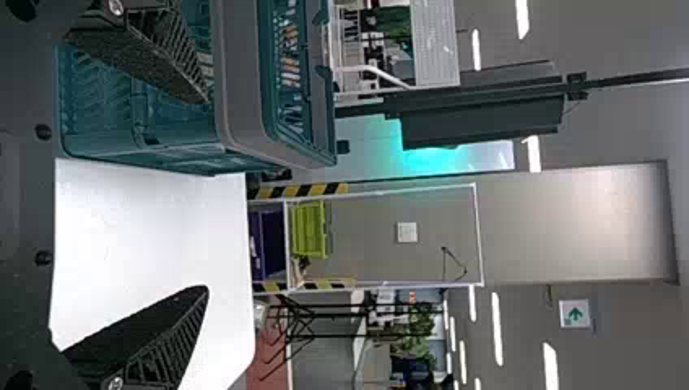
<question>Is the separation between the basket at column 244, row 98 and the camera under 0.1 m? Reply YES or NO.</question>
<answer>NO</answer>
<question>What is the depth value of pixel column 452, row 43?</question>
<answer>1.58 m</answer>
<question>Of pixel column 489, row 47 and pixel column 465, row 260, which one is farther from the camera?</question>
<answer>Pixel column 489, row 47</answer>
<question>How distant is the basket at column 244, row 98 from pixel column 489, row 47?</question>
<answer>5.74 m</answer>
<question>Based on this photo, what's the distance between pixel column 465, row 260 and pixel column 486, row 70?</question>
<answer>1.17 m</answer>
